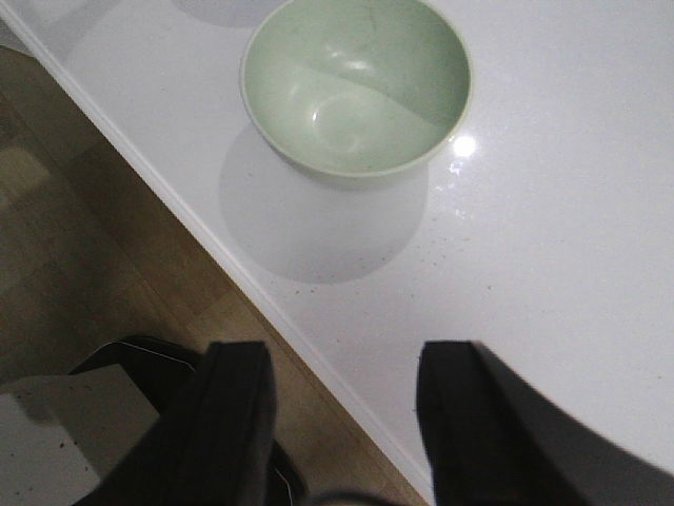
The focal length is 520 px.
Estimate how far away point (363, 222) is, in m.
0.331
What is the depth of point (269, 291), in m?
0.316
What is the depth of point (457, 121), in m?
0.277
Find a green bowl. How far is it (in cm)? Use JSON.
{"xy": [356, 84], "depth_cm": 35.9}
